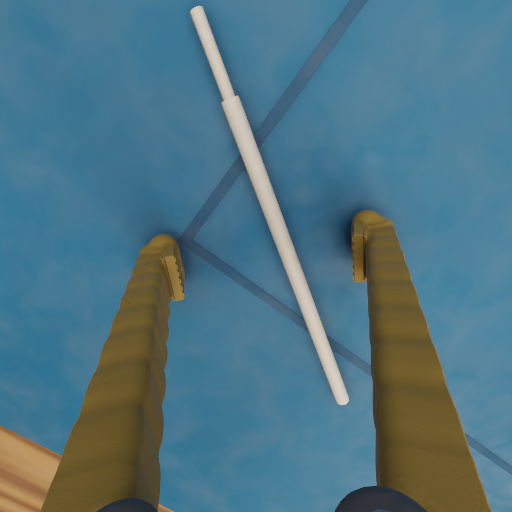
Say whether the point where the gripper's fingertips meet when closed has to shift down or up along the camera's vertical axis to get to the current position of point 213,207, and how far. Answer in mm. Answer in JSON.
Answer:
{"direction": "up", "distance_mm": 30}

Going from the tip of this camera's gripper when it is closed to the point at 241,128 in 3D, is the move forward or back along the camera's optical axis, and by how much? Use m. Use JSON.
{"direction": "back", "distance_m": 0.038}

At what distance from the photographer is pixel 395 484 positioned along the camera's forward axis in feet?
0.194

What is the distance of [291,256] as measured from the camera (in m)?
0.225

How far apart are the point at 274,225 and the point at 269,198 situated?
0.019 metres

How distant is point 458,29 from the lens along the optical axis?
18.3 cm

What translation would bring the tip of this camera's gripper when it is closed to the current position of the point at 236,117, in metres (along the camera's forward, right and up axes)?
(-0.041, -0.019, 0.081)

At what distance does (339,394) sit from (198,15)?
0.293 meters

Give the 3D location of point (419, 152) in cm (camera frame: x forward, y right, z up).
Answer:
(20.8, 10.9, 6.9)

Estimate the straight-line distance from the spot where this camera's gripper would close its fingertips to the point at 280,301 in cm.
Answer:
4.8

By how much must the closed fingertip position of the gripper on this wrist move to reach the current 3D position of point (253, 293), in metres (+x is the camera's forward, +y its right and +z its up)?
(0.015, -0.009, -0.036)

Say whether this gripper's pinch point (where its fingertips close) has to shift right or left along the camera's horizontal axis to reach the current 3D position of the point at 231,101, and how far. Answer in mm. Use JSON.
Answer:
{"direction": "left", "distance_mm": 22}

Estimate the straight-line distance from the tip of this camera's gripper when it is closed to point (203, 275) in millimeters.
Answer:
54

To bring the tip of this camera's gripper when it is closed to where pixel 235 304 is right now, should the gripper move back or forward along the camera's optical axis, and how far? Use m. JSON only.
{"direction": "forward", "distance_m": 0.021}

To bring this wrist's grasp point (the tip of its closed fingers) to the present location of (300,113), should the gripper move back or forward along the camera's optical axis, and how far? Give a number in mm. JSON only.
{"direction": "back", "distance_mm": 32}

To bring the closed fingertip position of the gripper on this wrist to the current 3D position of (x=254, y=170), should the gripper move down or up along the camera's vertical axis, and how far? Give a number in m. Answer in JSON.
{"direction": "up", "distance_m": 0.051}

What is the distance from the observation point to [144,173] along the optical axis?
0.219m

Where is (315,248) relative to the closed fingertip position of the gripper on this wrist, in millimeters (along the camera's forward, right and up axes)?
(1, 38, 0)

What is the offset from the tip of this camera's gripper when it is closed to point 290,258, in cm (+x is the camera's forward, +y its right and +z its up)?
(-0.8, 1.8, -0.7)
